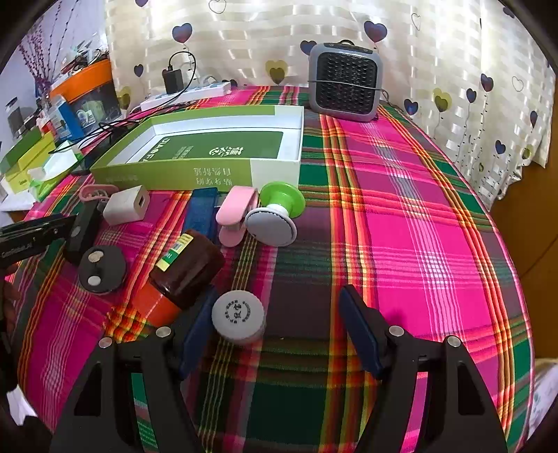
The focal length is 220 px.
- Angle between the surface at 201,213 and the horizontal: 2 deg
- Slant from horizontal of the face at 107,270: 29 deg
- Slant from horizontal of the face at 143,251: 0 deg
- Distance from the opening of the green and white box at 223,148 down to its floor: 3 centimetres
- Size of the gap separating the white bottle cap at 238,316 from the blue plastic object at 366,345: 4 centimetres
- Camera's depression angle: 48 deg
